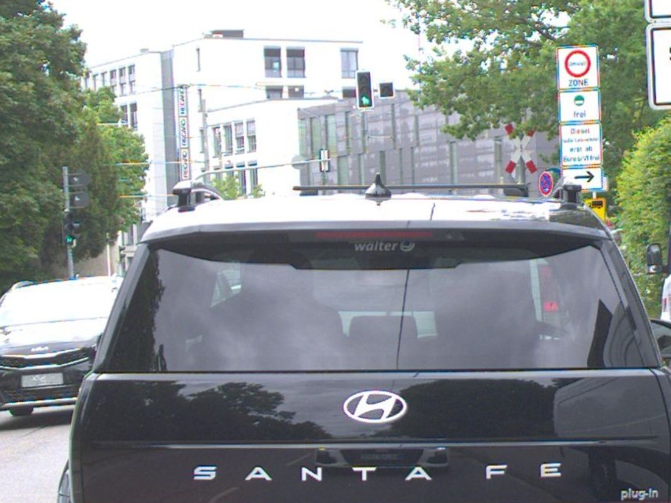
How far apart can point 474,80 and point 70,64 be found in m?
9.38

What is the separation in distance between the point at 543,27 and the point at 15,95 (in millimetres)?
12548

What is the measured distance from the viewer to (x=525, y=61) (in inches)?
2397

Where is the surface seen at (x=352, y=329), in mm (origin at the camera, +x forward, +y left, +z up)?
(9017, -55, -258)

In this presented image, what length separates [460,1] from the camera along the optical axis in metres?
61.4

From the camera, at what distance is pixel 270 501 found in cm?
709

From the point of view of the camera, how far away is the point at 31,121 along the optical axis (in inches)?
2313

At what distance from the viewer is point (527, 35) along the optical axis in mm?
61761

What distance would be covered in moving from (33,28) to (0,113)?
2.12m

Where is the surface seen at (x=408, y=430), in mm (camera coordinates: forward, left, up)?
(6851, -184, -451)

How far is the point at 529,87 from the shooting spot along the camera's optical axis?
200 ft

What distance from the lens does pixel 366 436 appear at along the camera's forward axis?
699 cm

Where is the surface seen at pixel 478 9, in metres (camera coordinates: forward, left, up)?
(61.41, -3.24, 5.45)

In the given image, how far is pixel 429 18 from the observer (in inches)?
2451

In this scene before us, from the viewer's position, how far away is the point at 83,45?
6042 cm
